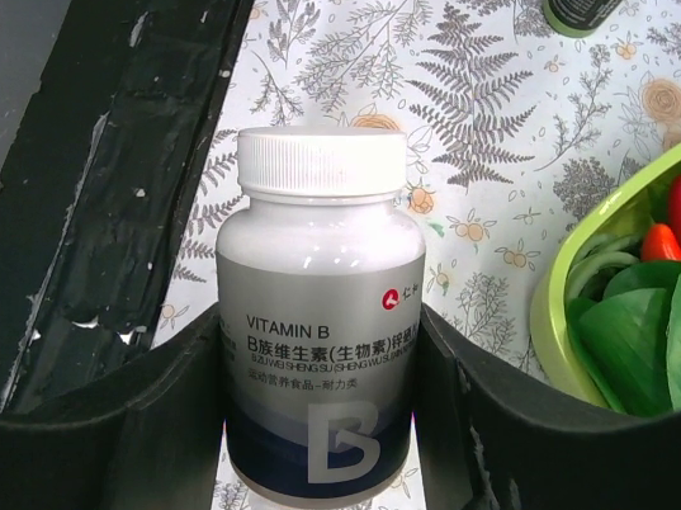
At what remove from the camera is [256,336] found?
10.7 cm

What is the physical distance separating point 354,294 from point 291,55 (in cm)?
31.7

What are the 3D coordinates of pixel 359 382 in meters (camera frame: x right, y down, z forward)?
(0.004, 0.027, 0.108)

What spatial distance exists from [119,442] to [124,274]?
0.931 feet

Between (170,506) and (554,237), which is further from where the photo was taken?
(554,237)

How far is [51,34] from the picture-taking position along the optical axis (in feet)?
1.175

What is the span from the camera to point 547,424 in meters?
0.062

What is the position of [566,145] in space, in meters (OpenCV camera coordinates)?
(0.171, -0.083, 0.379)

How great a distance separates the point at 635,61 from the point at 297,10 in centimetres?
27.6

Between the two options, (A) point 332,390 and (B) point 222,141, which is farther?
(B) point 222,141

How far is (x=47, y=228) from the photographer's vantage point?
0.323 m

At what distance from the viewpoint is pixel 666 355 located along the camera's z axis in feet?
0.714

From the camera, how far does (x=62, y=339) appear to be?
1.019 ft

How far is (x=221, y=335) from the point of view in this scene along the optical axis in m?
0.121

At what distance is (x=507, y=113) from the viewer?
380 mm

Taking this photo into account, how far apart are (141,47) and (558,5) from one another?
0.322m

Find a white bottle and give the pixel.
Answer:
[317,321]

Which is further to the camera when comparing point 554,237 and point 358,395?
point 554,237
